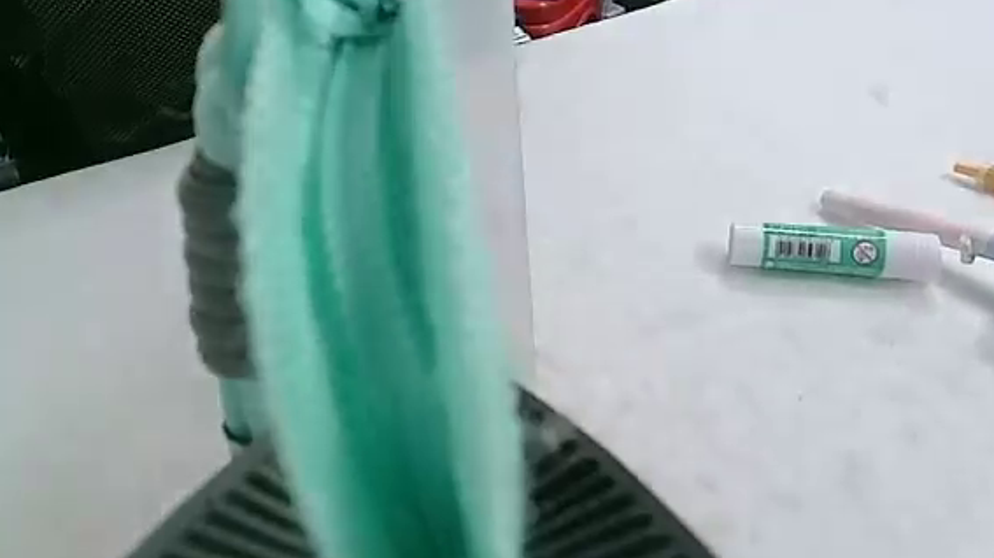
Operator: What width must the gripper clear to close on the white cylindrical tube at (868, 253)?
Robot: 1.9 centimeters
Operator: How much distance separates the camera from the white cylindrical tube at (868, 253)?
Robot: 31.8 centimeters
